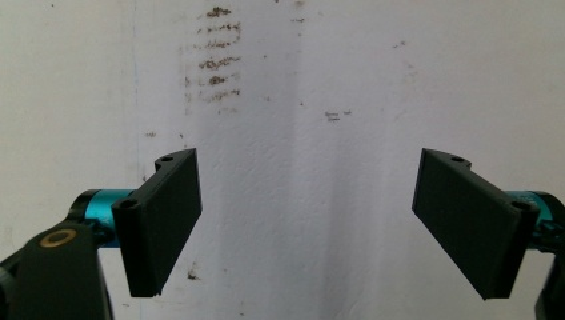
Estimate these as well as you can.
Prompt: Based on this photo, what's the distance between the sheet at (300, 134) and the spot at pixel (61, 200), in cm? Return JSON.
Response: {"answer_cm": 18.6}

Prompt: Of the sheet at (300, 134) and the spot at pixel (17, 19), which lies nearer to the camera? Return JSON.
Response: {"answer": "sheet at (300, 134)"}

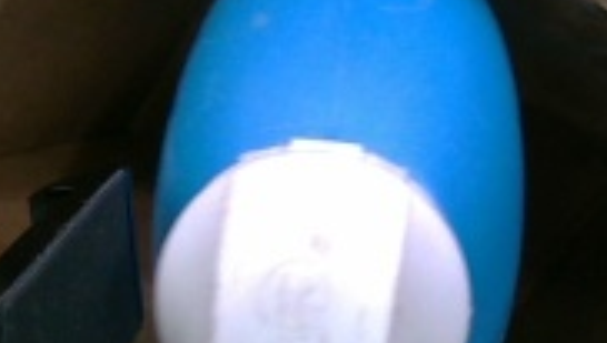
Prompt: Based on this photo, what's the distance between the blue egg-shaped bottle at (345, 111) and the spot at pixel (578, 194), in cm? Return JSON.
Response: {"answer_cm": 18.4}

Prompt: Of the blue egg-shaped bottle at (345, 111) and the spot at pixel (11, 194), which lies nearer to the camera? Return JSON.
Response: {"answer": "blue egg-shaped bottle at (345, 111)"}

